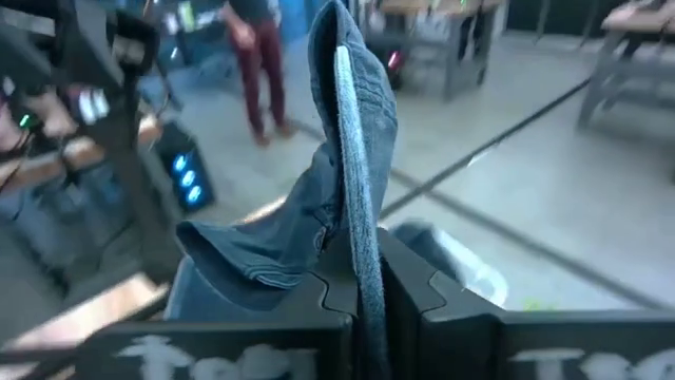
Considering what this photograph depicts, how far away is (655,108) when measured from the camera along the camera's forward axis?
7.752 feet

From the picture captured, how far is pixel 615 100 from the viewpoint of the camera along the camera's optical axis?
2.515m

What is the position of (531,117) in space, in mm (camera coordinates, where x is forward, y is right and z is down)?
(2936, 1680, -597)

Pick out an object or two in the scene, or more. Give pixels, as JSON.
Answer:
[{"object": "hat", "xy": [338, 158]}]

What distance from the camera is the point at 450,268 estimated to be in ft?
1.547

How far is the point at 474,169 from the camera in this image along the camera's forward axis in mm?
2409

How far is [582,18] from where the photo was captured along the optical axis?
3847mm

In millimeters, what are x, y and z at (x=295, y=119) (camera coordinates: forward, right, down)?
(3433, -402, -671)

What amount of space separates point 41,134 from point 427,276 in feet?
5.682

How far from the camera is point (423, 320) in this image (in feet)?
0.198

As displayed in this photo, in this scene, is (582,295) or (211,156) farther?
(211,156)

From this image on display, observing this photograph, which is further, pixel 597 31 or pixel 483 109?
pixel 597 31

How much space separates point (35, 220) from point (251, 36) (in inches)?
76.95

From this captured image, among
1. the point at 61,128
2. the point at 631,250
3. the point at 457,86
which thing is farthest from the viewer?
the point at 457,86

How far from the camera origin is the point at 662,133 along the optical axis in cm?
243.2

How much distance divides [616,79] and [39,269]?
3605mm

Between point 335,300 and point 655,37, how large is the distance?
322.3 centimetres

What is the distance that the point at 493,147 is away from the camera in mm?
2611
